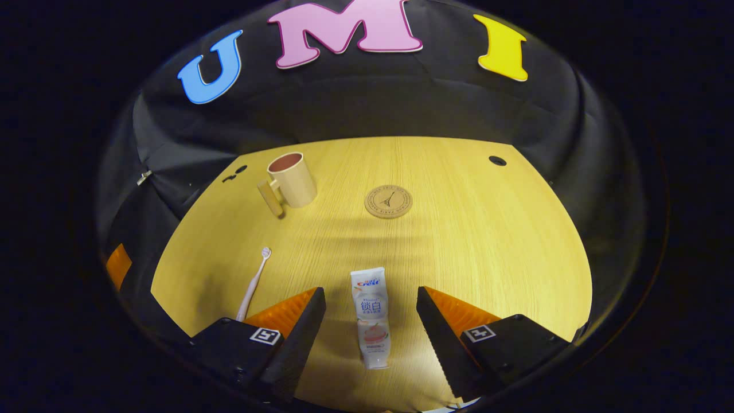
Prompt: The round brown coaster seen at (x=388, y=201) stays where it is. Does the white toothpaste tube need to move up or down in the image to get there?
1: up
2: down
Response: 1

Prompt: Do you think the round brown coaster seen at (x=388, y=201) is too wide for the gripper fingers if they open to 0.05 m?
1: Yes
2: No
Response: 1

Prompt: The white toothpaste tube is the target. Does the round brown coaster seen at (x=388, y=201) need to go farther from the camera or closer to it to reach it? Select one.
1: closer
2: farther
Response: 1

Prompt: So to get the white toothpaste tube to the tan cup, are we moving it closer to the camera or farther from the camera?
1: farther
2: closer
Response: 1

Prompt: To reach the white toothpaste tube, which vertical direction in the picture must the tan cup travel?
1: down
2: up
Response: 1

